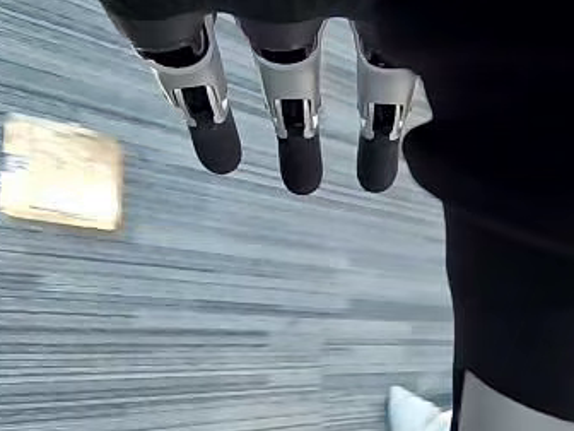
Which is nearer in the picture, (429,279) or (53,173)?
(53,173)

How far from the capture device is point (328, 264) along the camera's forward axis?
76.1 cm

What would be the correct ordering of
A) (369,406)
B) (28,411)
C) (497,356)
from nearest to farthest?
(497,356), (28,411), (369,406)

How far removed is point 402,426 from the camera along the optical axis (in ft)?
2.463

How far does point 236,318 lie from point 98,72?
0.327m

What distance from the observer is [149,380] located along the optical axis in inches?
24.89

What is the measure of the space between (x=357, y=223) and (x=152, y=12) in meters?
0.711

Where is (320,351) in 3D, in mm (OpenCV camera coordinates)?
(47, 195, 735)

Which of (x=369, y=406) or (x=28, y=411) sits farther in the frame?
(x=369, y=406)

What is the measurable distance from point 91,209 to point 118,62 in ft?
0.575

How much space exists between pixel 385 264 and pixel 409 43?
762mm

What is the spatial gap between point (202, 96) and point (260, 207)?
57.3cm

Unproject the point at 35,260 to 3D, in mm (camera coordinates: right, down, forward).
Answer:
(-253, 49, 600)

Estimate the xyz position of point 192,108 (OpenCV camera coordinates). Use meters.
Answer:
(-0.026, -0.030, 0.158)

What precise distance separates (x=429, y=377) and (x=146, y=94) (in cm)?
58.8

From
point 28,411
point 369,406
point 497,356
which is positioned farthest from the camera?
point 369,406

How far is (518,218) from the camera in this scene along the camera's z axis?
5.8 cm

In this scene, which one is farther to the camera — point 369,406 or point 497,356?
point 369,406

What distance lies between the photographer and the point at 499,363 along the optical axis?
6.1cm

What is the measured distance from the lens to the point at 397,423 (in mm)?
757

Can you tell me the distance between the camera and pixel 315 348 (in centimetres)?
73.3

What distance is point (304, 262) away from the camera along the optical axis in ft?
2.440

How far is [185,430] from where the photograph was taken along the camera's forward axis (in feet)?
2.107
